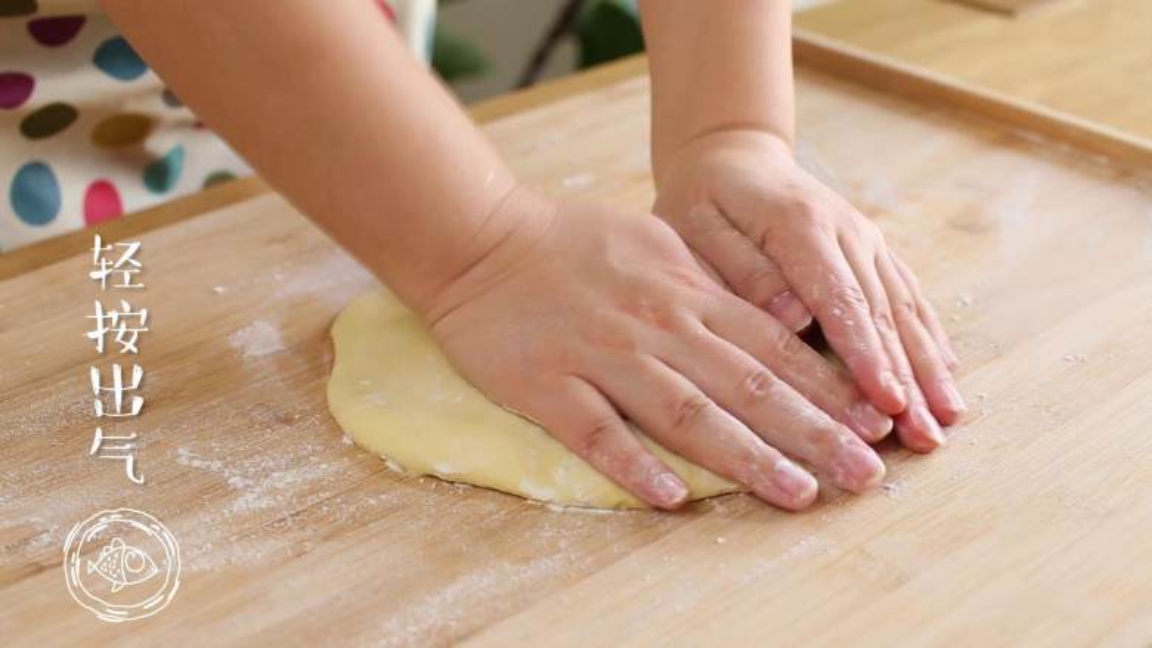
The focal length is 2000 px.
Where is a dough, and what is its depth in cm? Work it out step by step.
Position in the image: (458, 416)
Opposite edges: (337, 357), (733, 490)
Size in the image = √((733 - 337)² + (490 - 357)²) = 418 px
True size ≈ 15.5 cm
Depth = focal length × true size / size in the image = 2000 × 15.5 / 418 = 74.2 cm
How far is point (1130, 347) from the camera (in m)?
0.777
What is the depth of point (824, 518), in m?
0.695
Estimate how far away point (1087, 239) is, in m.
0.854
